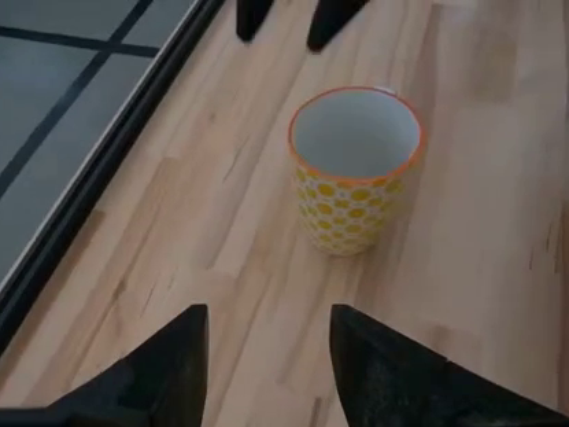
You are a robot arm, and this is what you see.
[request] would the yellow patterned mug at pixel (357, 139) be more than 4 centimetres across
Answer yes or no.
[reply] yes
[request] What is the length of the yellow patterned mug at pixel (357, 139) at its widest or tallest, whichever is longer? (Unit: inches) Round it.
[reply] 5 inches
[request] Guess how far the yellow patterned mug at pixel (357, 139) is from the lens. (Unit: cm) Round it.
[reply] 32 centimetres
